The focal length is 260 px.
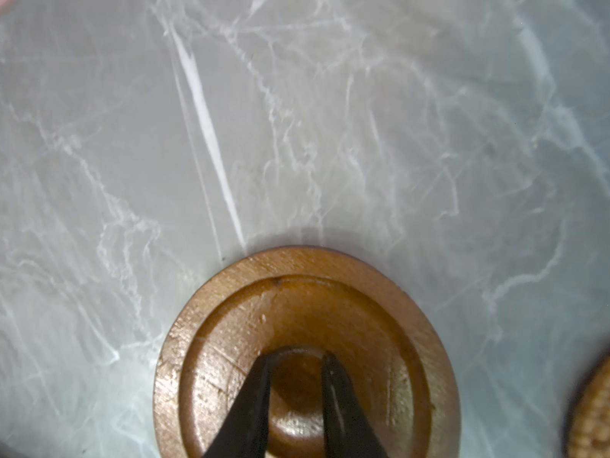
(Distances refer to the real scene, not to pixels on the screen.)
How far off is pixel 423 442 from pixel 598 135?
0.12 meters

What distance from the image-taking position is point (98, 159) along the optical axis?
0.11m

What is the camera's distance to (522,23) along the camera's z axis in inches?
3.91

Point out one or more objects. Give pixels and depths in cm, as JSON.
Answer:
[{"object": "disc", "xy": [294, 309], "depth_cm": 9.6}]

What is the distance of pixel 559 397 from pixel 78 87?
8.85 inches

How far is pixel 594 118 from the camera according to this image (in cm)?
9.9

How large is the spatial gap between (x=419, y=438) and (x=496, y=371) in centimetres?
3.8

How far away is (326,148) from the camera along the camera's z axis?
0.336 feet

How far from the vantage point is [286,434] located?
0.317 ft

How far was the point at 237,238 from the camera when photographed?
4.08 inches

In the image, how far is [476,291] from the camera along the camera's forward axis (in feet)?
0.33

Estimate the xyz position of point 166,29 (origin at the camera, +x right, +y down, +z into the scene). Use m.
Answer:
(-0.058, -0.078, 0.104)

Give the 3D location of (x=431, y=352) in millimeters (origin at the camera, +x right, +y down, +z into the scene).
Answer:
(44, 40, 93)

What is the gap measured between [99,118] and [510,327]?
18.4cm

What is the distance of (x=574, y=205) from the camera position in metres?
0.10
